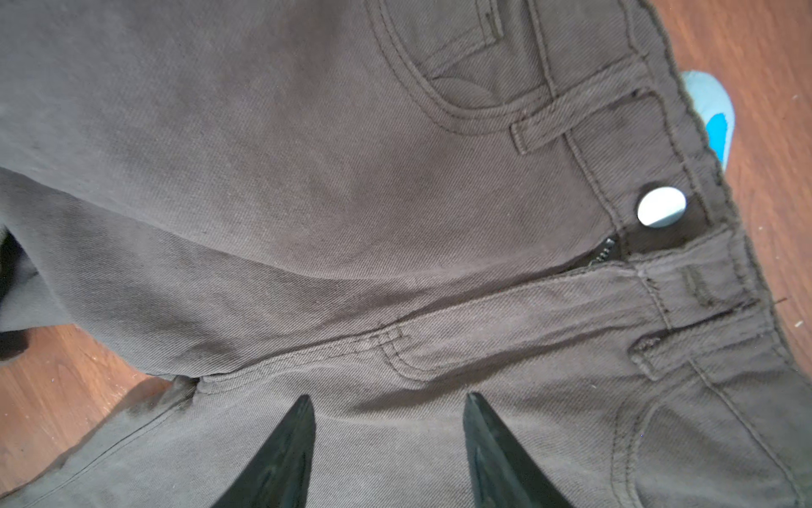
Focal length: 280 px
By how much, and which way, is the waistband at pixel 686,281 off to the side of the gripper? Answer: 12.7 centimeters to the right
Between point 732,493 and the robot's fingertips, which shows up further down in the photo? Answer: point 732,493
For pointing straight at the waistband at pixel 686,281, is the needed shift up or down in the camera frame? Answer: up
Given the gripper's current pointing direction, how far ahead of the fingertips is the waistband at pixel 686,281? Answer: approximately 4.5 centimeters
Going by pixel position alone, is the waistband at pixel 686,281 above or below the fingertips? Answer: above
